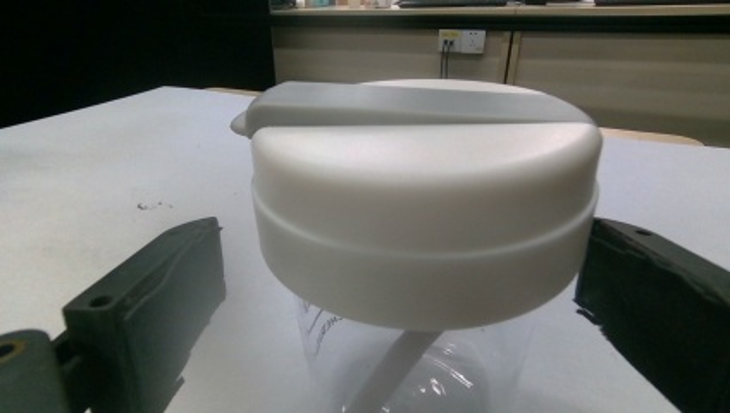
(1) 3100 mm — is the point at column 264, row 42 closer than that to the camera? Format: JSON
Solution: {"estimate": true}
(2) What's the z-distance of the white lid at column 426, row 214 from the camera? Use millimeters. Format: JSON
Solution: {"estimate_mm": 58}
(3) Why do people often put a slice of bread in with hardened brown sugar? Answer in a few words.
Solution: To soften it with moisture
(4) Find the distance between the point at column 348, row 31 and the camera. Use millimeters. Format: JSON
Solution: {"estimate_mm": 1579}
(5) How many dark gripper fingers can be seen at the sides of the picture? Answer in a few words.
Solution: Two fingers
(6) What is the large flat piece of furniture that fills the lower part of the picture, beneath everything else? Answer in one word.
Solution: Table
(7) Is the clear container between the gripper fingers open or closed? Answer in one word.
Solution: Closed
